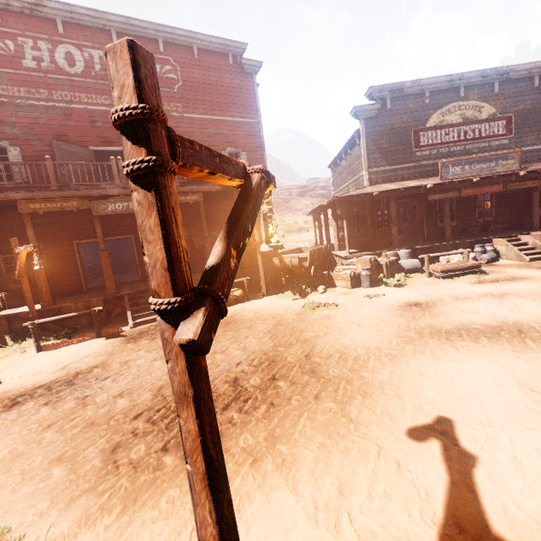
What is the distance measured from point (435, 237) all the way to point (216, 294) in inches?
637

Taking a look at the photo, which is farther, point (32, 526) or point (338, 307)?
point (338, 307)

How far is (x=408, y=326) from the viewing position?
6297 mm

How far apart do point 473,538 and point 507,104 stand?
60.9ft

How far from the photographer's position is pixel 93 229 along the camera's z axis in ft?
40.8

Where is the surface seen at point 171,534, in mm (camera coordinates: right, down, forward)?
(-881, 2347, 2434)

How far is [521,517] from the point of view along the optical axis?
86.9 inches

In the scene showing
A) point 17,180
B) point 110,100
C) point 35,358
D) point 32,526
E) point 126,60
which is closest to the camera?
point 126,60

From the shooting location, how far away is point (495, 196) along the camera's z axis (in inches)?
561

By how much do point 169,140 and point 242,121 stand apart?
1616cm

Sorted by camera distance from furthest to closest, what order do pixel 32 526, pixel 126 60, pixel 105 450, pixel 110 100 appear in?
pixel 110 100 > pixel 105 450 > pixel 32 526 > pixel 126 60

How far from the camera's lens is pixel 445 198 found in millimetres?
12413

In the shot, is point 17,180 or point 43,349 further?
point 17,180

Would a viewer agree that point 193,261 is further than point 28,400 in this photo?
Yes

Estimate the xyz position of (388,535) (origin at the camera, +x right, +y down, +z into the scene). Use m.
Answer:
(0.95, 2.14, 2.21)

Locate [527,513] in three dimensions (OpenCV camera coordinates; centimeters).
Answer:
(211, 199, 224)

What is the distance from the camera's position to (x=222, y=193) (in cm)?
1297

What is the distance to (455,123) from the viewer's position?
45.3ft

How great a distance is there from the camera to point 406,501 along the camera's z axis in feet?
8.04

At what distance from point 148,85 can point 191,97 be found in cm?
1563

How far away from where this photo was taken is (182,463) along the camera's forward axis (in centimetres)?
323

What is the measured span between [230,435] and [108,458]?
5.07ft

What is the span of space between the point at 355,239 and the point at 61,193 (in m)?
15.0
